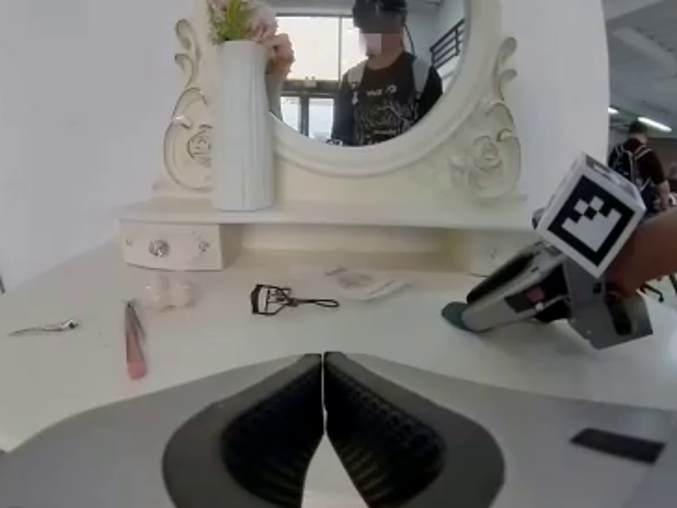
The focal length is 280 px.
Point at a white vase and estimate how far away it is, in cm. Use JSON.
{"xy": [244, 183], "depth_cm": 38.3}
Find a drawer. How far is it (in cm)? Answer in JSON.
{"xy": [149, 246], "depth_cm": 37.4}
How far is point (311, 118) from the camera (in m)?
0.472
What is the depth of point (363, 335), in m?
0.265
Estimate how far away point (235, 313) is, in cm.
29.4
